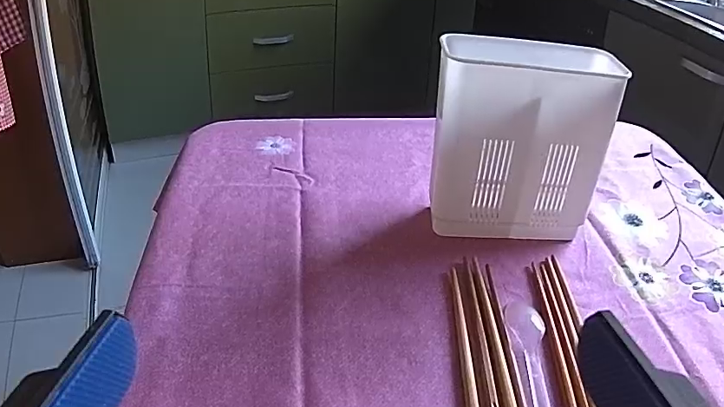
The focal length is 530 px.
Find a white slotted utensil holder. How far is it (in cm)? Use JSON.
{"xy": [521, 156], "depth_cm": 39.8}
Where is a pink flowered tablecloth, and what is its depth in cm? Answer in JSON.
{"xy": [309, 312], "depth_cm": 36.7}
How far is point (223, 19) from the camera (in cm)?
176.6
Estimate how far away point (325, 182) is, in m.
0.515
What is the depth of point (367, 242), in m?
0.437
